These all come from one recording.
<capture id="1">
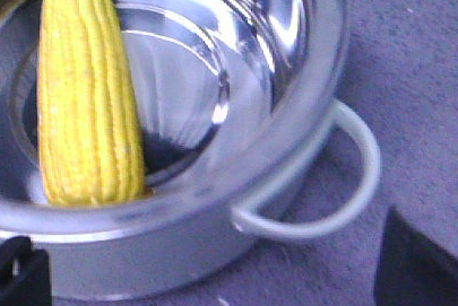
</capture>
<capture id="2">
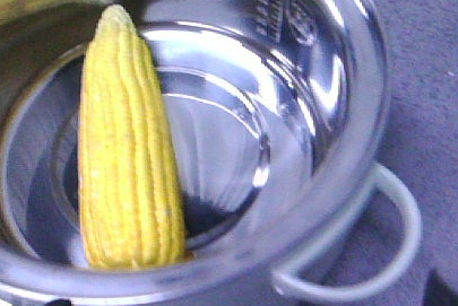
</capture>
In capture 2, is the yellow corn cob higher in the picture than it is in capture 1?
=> no
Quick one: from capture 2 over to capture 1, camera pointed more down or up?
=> down
